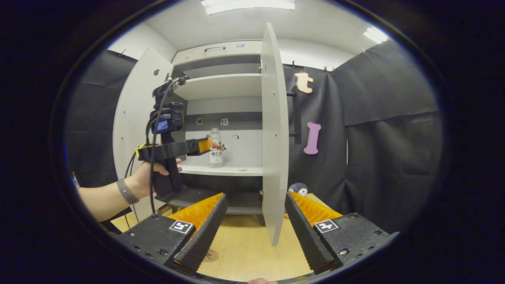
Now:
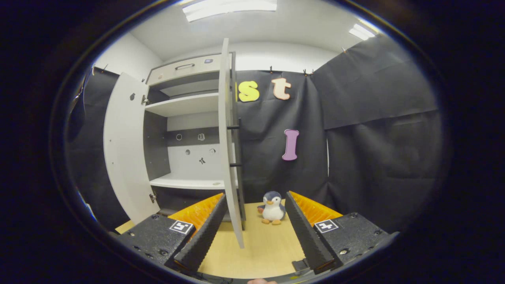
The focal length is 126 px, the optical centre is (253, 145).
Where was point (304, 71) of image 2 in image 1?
[325, 68]
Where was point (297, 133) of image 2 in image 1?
[319, 126]
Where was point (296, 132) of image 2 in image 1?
[319, 126]
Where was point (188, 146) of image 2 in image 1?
[209, 131]
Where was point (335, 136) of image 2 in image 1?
[356, 132]
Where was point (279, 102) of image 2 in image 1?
[302, 95]
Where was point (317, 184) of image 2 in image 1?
[336, 179]
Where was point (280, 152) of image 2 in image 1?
[302, 146]
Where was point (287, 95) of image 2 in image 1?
[310, 89]
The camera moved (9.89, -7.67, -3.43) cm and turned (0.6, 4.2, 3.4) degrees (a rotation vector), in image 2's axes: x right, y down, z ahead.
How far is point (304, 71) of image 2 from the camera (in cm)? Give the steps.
Same point in image 1: (325, 68)
Lens distortion: too large to triangulate
Depth by eye: about 101.9 cm
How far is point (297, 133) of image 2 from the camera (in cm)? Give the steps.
Same point in image 1: (319, 126)
Lens distortion: too large to triangulate
Depth by eye: about 102.0 cm
